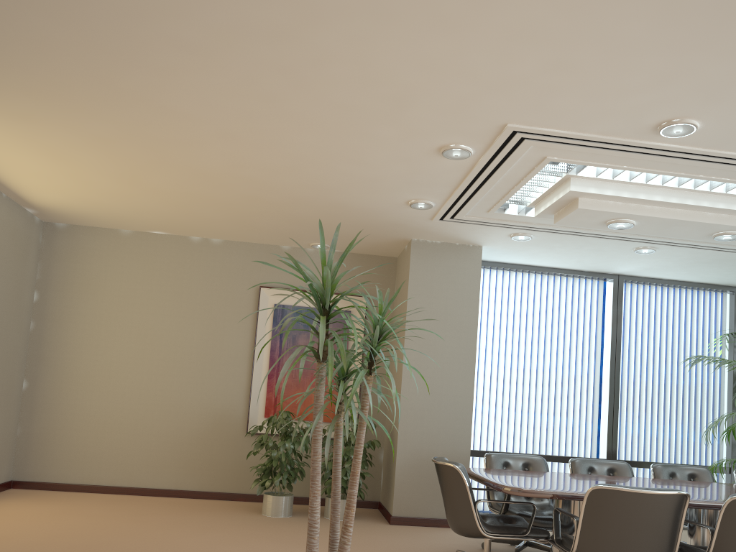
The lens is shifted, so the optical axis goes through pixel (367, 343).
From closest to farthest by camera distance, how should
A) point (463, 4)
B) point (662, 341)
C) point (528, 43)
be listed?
point (463, 4), point (528, 43), point (662, 341)

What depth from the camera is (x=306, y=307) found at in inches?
298

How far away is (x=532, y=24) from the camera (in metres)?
2.93

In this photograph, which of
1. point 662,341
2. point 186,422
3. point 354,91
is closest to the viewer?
point 354,91

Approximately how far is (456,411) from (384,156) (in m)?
3.11

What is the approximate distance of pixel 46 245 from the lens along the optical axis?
731 cm

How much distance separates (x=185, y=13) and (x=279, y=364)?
4790 millimetres

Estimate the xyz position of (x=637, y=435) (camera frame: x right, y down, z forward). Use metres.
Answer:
(3.31, 1.14, 7.80)

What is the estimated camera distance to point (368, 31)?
3.09 m

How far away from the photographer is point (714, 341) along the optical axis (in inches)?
317

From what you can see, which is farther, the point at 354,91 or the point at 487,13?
the point at 354,91

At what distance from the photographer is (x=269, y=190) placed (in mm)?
5614

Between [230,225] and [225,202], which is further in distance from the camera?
[230,225]

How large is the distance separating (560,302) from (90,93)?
571cm

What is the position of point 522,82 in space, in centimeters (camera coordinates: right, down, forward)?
(84, -142, 345)

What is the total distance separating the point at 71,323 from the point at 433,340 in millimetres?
4131

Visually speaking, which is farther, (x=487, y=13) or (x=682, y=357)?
(x=682, y=357)

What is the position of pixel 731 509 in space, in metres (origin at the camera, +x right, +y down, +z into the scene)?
(2.26, 1.03, 3.94)

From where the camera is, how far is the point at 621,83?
3393 mm

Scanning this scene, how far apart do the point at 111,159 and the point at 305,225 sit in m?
2.09

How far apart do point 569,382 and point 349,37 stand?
561 centimetres

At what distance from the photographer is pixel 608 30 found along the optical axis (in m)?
2.94

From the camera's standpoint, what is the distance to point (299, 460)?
24.4ft
